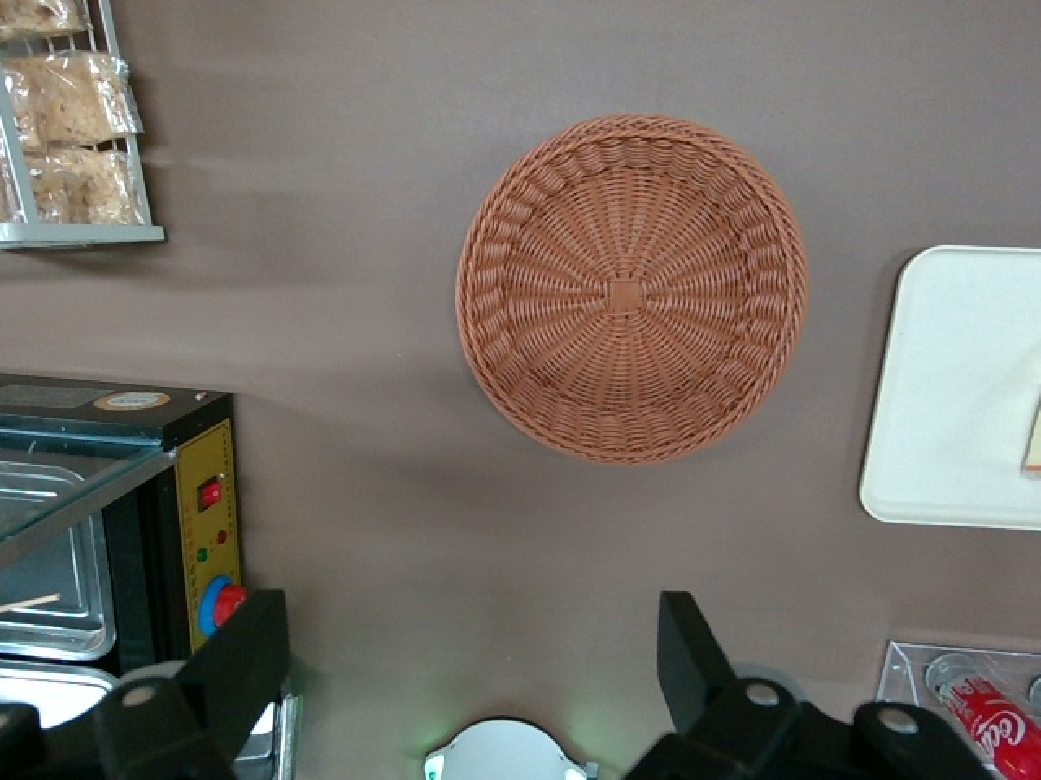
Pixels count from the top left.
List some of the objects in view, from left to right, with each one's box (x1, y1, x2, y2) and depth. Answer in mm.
1. gray wire rack: [0, 0, 164, 250]; 535 mm
2. metal baking tray: [0, 462, 115, 661]; 578 mm
3. packaged bread: [0, 148, 143, 224]; 540 mm
4. black toaster oven: [0, 374, 244, 676]; 538 mm
5. packaged bread: [3, 50, 142, 151]; 524 mm
6. round wicker basket: [457, 115, 807, 465]; 569 mm
7. white tray: [860, 247, 1041, 530]; 588 mm
8. red soda can: [926, 653, 1041, 780]; 579 mm

